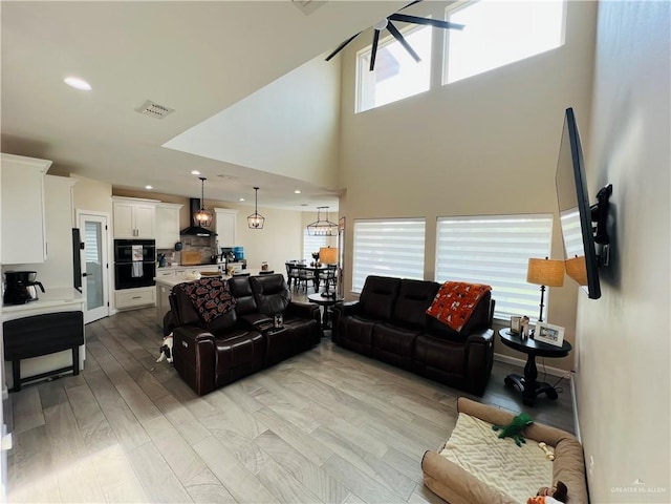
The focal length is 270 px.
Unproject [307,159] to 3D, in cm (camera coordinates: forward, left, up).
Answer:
(483, 49, 164)

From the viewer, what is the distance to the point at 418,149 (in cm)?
439

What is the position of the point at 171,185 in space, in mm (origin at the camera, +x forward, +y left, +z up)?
(5555, 3331, 1352)

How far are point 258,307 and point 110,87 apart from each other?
9.46ft

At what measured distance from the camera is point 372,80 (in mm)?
5219

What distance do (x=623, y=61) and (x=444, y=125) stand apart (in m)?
2.82

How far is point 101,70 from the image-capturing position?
180 centimetres

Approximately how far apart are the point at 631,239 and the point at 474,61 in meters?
4.10

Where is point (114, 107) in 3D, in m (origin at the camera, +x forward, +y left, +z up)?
(2.29, 1.84, 1.21)

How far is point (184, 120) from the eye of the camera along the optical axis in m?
2.53

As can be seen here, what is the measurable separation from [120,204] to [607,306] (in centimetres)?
726

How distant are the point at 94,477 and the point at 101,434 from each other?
48 cm

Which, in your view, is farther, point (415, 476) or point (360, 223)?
point (360, 223)

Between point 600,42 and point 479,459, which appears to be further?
point 600,42

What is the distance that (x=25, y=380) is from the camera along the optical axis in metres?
2.90

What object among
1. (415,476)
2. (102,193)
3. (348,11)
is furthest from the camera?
(102,193)

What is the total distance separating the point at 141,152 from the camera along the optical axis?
3434 mm

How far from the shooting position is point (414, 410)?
103 inches

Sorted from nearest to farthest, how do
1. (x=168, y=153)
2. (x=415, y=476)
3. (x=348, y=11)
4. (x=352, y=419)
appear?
(x=348, y=11) < (x=415, y=476) < (x=352, y=419) < (x=168, y=153)

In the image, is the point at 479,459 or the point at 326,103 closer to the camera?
the point at 479,459

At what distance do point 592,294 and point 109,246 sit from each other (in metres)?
6.87

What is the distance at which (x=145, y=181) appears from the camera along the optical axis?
515 cm

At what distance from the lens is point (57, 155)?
3.66m
